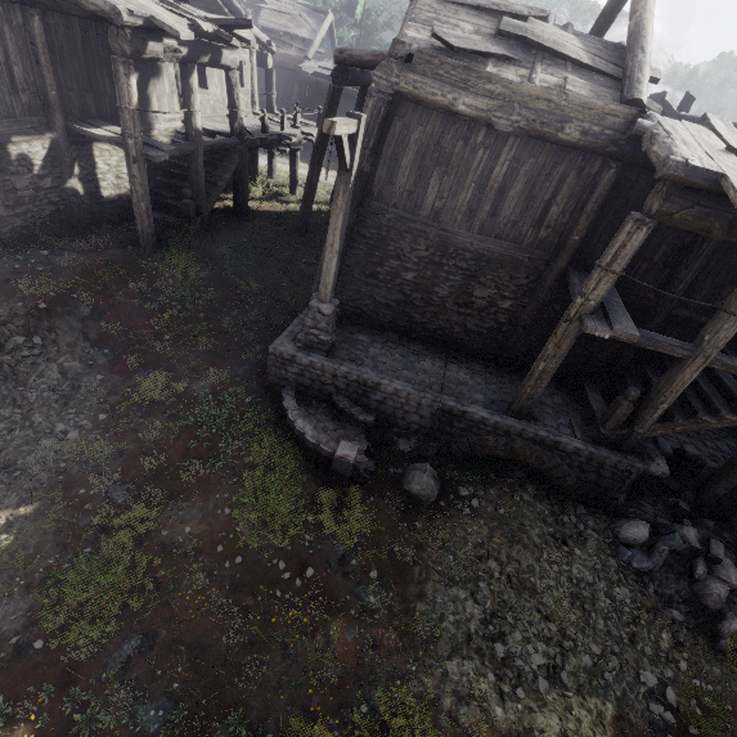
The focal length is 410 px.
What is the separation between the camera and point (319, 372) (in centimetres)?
925

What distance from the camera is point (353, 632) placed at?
6725 millimetres

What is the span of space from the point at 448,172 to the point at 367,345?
169 inches

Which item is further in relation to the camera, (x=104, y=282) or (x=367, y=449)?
(x=104, y=282)

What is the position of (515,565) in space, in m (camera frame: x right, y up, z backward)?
(2.85, -3.85, -8.07)

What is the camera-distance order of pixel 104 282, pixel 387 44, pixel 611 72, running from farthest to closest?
pixel 387 44, pixel 104 282, pixel 611 72

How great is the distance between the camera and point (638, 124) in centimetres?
748

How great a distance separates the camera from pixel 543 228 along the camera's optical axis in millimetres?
9215

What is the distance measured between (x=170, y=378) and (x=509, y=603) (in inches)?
336

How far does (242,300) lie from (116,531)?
6963mm

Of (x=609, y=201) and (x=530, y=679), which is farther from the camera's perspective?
(x=609, y=201)

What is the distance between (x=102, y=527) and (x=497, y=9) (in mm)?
12690

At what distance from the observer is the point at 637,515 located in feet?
30.2

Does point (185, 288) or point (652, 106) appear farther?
point (652, 106)

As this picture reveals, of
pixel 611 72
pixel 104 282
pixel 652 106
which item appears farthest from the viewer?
pixel 652 106

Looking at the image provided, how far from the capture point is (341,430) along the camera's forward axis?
29.6ft

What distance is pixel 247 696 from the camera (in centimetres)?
586

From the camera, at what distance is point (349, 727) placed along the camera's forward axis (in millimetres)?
5767

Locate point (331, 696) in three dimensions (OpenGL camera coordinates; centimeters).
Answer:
(-57, -491, -608)

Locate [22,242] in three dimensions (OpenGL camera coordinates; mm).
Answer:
(-8310, 3013, -9697)

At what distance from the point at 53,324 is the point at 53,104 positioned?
5377 mm

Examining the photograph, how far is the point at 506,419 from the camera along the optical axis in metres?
8.88

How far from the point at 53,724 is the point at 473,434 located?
815 centimetres
